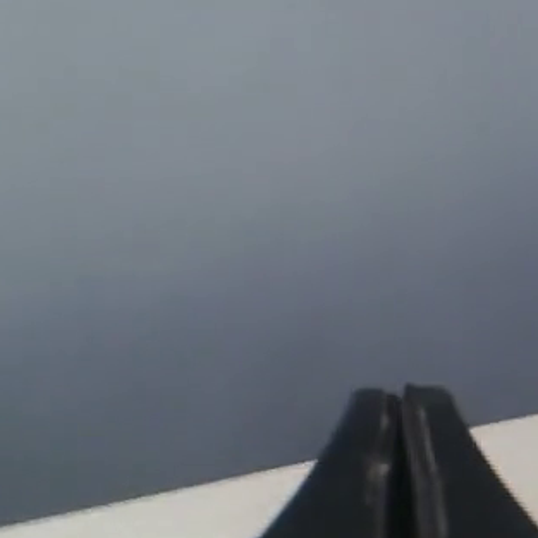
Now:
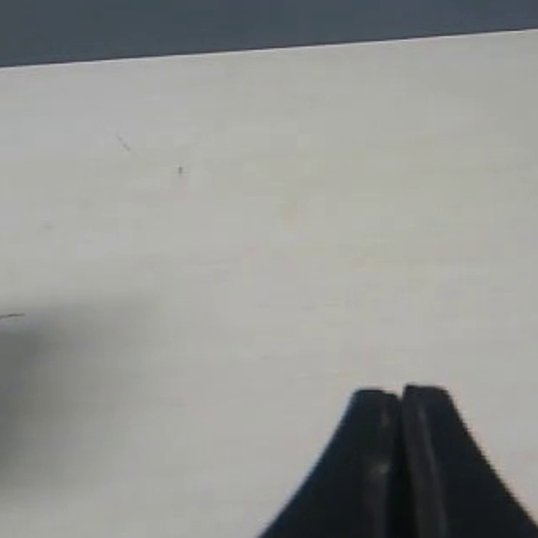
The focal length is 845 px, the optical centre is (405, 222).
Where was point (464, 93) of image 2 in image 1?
hidden
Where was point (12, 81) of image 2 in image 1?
[75, 529]
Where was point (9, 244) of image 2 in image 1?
out of view
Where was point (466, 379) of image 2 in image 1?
out of view
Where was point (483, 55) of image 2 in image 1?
[519, 453]
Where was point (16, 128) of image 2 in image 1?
out of view
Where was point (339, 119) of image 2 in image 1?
out of view
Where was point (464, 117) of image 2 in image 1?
hidden
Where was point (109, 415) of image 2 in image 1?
out of view
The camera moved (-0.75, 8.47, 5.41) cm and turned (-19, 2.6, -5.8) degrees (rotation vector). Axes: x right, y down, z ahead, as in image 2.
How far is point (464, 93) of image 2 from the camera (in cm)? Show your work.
Same point in image 1: hidden, so can't triangulate
Depth by eye ~ 58.3 cm
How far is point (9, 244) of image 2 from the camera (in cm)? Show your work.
Same point in image 1: out of view, so can't triangulate
Depth by eye ~ 45.3 cm
